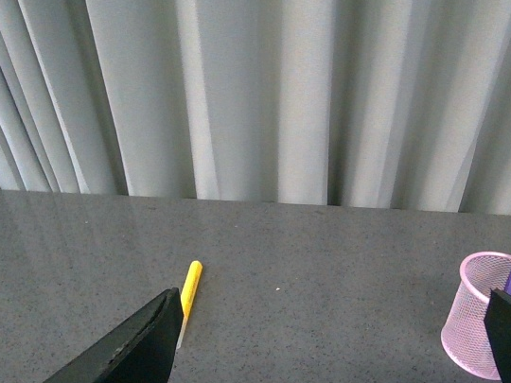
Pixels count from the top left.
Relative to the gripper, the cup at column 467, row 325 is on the right.
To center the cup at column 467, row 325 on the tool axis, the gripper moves 15.8 centimetres to the right and 19.6 centimetres down.
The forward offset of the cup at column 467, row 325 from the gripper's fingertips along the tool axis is 18.8 centimetres.
